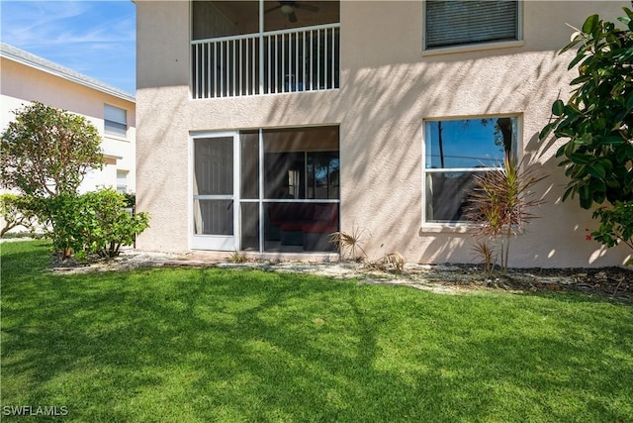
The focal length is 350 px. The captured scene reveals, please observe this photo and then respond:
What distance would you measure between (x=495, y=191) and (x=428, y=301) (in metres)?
2.19

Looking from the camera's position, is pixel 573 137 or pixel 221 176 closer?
pixel 573 137

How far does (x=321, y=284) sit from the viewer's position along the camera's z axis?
518cm

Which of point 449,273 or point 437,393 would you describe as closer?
point 437,393

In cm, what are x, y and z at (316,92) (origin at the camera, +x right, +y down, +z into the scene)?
(-1, -243, 721)

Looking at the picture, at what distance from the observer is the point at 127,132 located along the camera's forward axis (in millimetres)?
16938

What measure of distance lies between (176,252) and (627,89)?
8.39 m

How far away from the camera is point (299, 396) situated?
2.44m

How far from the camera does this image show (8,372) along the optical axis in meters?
2.77

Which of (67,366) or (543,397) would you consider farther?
(67,366)

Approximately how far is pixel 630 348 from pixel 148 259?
7530 mm

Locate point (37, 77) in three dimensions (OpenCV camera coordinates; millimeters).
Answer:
(-10662, -5095, 13438)

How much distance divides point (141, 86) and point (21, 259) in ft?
14.9

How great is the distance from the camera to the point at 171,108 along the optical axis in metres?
8.02

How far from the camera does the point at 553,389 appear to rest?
8.16ft

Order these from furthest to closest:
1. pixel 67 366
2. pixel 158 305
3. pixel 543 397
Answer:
pixel 158 305
pixel 67 366
pixel 543 397

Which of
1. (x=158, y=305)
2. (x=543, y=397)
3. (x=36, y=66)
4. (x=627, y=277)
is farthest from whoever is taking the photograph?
(x=36, y=66)

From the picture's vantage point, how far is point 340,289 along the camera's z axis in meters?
4.90

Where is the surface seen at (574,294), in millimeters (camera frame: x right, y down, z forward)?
(3444, 1110, 4707)

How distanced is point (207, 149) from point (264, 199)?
1.82m

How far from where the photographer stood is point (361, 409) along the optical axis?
7.54ft

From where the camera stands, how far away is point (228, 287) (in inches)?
200

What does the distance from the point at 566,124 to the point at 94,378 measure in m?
6.35
